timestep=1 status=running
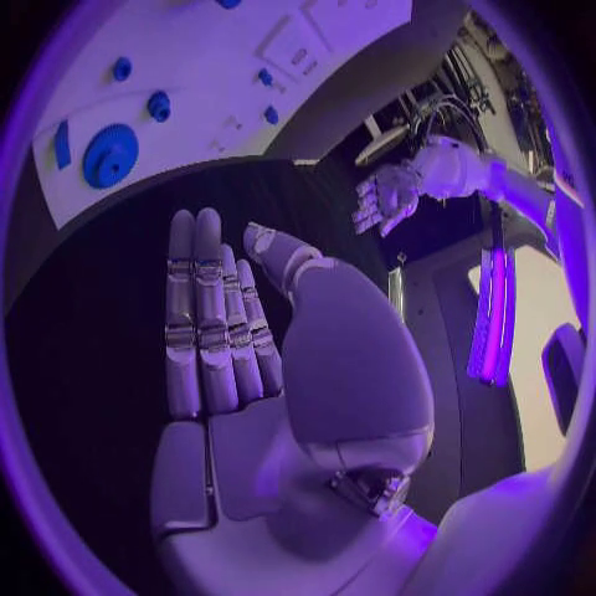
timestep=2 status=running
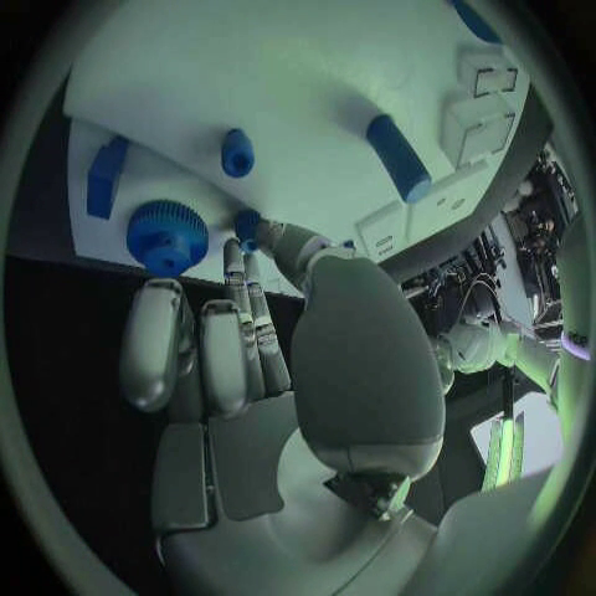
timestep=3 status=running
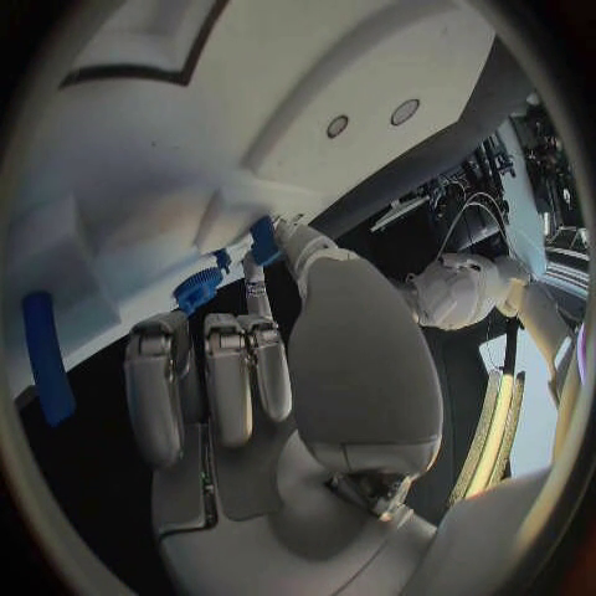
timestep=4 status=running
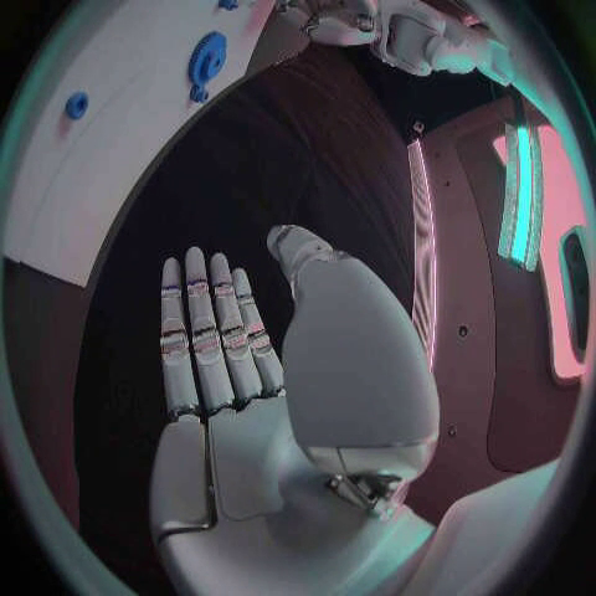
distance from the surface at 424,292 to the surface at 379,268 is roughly 2.2 feet
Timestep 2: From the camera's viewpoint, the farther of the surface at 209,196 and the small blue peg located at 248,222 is the small blue peg located at 248,222.
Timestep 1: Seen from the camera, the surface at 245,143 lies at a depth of 0.8 feet.
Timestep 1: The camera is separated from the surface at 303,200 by 3.6 feet.
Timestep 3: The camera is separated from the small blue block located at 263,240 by 0.4 feet.
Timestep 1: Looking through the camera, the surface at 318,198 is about 4.1 feet away.
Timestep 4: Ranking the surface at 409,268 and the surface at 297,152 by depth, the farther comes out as the surface at 409,268.
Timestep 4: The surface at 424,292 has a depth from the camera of 4.1 feet.
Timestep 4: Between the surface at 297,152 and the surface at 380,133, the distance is 4.3 feet.
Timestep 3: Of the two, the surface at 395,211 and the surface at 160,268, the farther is the surface at 395,211.
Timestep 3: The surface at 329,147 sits 0.3 feet from the camera.
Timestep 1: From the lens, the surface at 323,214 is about 4.1 feet away.
